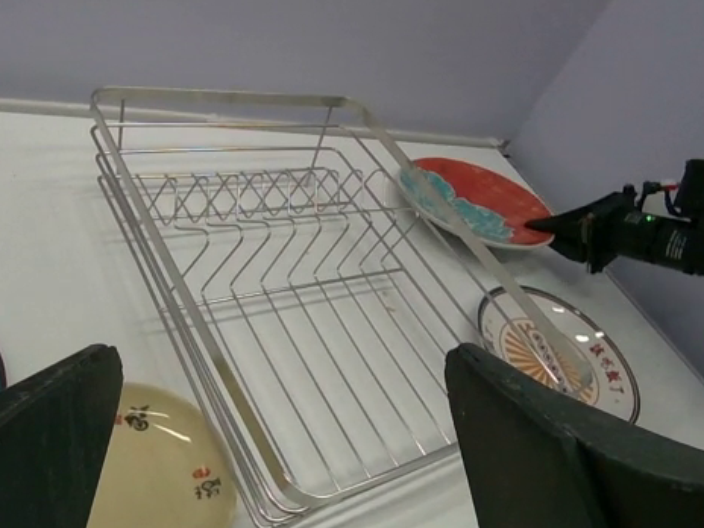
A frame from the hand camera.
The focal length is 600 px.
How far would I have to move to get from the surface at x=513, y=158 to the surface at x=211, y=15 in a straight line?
They're about 629 mm apart.

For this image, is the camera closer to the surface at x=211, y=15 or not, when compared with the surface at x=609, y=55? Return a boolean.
true

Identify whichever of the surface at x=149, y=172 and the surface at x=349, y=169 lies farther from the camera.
I think the surface at x=349, y=169.

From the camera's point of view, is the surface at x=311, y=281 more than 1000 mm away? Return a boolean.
false

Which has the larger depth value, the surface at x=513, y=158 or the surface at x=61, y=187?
The surface at x=513, y=158, it's more distant.

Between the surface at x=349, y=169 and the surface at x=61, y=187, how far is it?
About 370 mm, straight-line.

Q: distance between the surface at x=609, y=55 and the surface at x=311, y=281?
Best guess: 635 mm.

